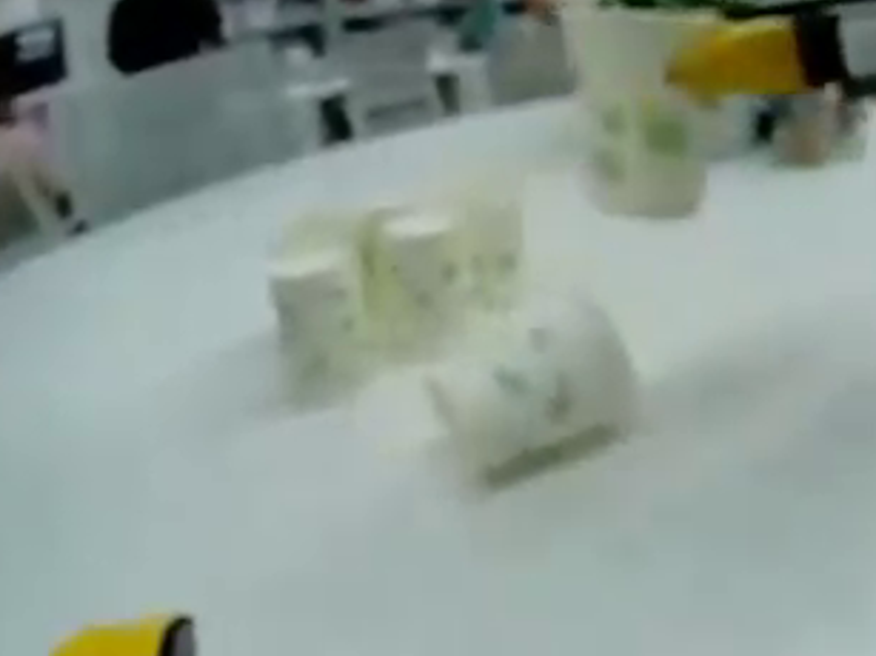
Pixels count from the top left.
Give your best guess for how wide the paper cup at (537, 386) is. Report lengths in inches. My estimate is 2.6 in.
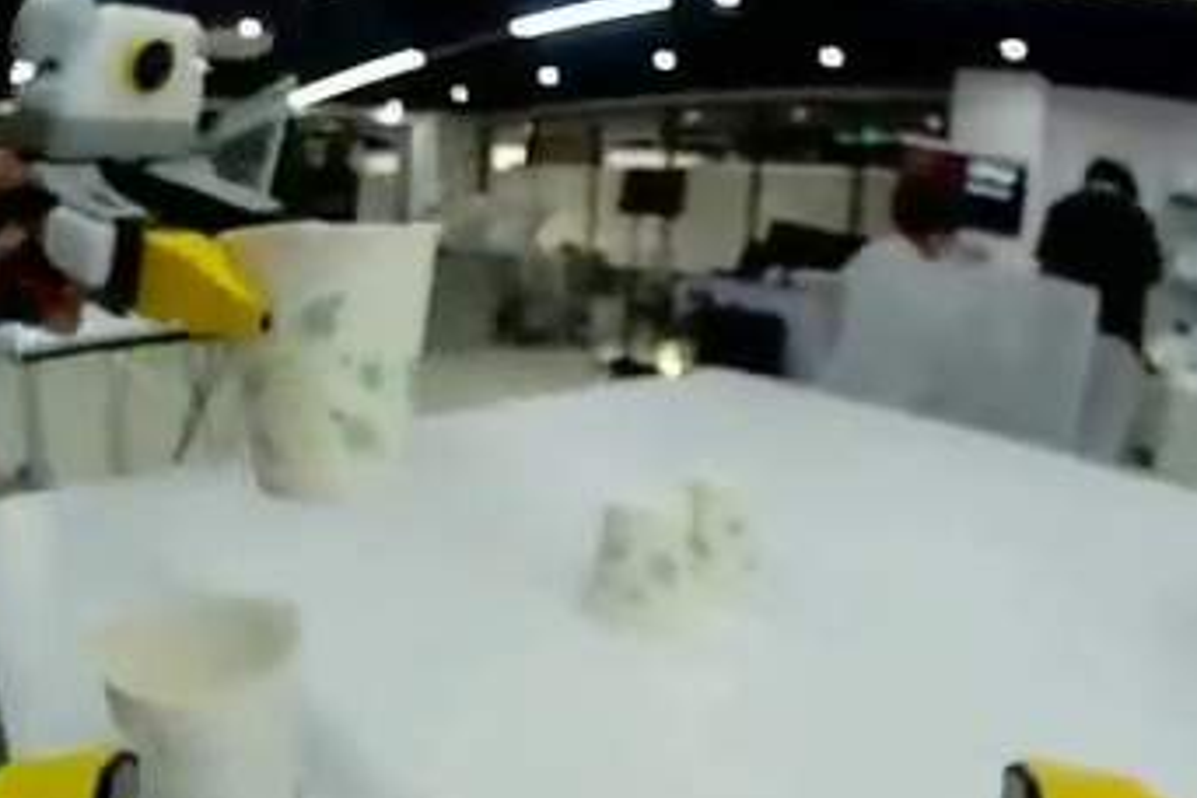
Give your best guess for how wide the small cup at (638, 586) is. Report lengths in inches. My estimate is 2.3 in.
